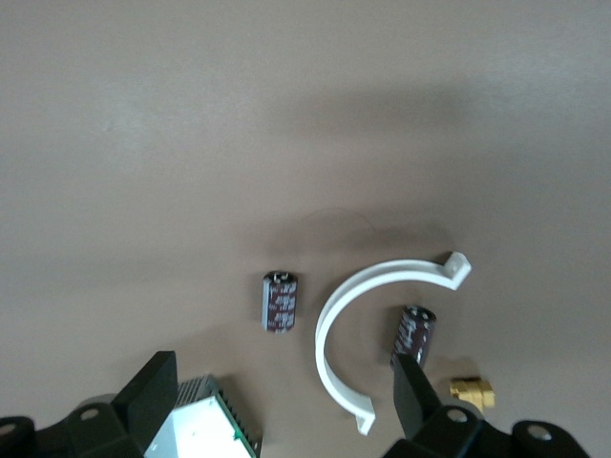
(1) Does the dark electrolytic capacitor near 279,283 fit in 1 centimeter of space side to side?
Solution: no
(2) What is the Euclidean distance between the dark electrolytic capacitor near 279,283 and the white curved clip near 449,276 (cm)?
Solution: 14.6 centimeters
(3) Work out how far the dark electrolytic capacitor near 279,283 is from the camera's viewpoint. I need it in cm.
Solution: 30.9 centimeters
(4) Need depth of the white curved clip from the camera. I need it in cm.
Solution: 31.7 centimeters
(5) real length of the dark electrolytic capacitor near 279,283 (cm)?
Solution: 5.2 centimeters
